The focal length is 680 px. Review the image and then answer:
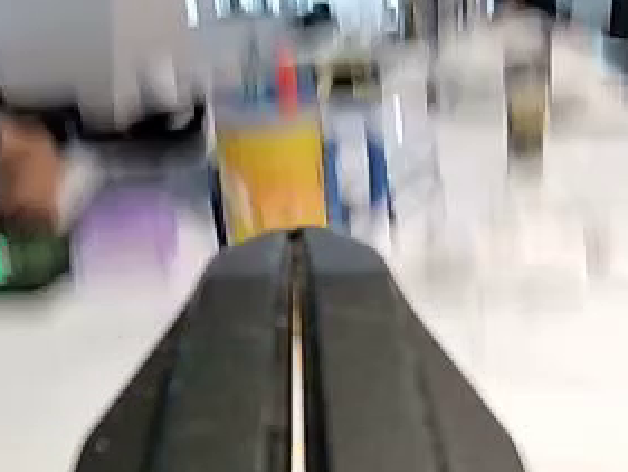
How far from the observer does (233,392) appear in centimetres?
6.2

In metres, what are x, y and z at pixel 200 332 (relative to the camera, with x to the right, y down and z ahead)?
(-0.012, 0.010, 0.069)

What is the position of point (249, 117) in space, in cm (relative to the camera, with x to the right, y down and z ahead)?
(-4.7, -8.6, 48.5)

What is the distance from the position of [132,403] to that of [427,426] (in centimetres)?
2.7

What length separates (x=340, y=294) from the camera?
7.4 cm

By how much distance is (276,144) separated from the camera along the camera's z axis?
0.48 metres

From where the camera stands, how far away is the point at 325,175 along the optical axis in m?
0.52

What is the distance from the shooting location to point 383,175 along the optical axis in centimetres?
54.3

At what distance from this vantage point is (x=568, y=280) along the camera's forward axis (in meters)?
0.60

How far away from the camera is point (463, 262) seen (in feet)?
1.95

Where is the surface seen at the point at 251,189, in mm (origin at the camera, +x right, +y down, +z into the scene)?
(-46, -35, 492)

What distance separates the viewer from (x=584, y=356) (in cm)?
52.1

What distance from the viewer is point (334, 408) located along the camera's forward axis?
61 millimetres
